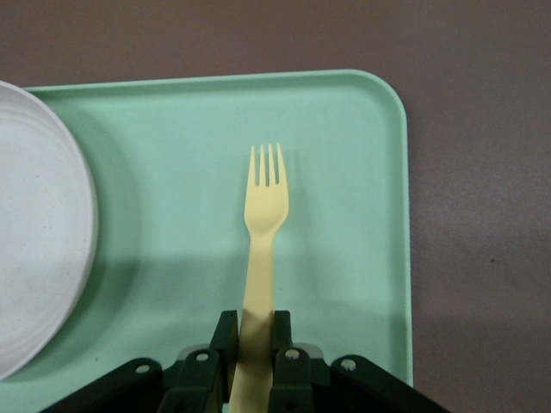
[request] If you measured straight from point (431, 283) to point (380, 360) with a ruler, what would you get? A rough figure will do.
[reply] Close to 2 inches.
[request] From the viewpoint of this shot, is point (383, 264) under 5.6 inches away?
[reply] No
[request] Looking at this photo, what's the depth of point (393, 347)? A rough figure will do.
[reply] Point (393, 347) sits about 7 inches away.
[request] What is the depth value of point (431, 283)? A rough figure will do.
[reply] Roughly 8 inches from the viewpoint.
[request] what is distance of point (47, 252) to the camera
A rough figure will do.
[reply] Maybe 9 inches.
